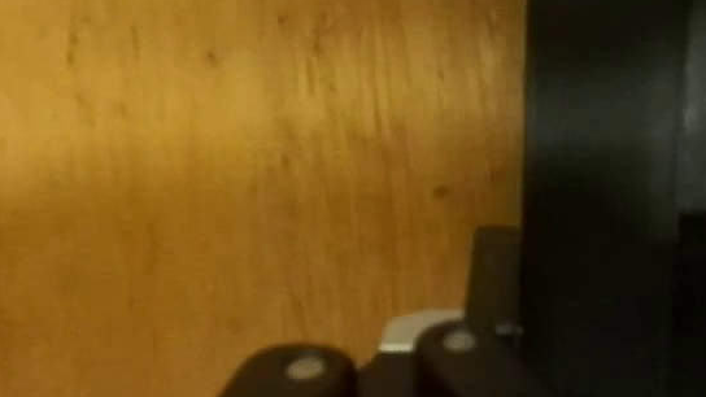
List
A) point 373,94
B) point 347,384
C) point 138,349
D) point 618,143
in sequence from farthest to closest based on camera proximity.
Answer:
point 138,349 > point 373,94 > point 618,143 > point 347,384

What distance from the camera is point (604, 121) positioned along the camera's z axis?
0.455 feet

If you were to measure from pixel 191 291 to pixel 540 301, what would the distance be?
73mm

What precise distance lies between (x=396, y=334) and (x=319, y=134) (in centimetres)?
5.1

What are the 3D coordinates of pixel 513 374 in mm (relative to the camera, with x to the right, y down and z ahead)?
(19, 21, 113)

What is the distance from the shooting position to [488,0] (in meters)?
0.165

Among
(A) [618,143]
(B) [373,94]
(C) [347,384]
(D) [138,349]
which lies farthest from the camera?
(D) [138,349]

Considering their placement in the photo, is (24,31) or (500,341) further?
(24,31)

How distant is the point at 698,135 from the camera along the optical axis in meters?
0.148

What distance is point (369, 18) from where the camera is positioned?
17.1 cm

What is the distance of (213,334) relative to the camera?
191 millimetres

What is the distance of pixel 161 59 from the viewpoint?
18.0 cm

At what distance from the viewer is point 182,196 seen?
0.185 meters

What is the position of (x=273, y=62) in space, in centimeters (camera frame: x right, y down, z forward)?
(-1.4, -2.5, 17.6)

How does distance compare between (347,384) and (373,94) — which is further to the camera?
(373,94)

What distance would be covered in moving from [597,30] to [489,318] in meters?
0.045

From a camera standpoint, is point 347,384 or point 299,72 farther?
point 299,72

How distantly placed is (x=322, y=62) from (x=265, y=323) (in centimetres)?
5.1

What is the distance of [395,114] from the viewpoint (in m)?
0.174

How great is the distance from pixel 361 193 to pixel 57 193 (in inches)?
2.23

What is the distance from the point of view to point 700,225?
15.1cm

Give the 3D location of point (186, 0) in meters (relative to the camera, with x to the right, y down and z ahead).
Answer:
(-0.029, -0.036, 0.177)

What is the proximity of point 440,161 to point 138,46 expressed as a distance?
0.191ft
